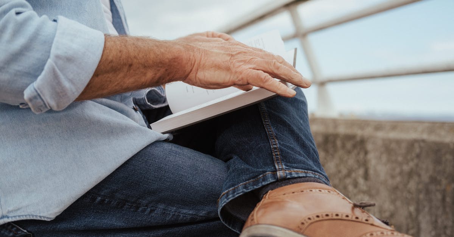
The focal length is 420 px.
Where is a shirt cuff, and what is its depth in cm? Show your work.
Pixel: (66, 67)
Edge pixels: (39, 112), (89, 28)
Span in pixels = √((89 - 39)² + (112 - 28)²) = 98 px
True span ≈ 11.2 cm
Depth = focal length × true span / span in pixels = 420 × 11.2 / 98 = 48.0 cm
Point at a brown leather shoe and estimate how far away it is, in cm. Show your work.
Pixel: (311, 215)
Edge pixels: (253, 211), (408, 235)
Span in pixels = √((408 - 253)² + (235 - 211)²) = 157 px
True span ≈ 18.5 cm
Depth = focal length × true span / span in pixels = 420 × 18.5 / 157 = 49.5 cm
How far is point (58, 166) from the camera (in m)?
0.547
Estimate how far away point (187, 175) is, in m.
0.608
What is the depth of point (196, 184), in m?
0.608
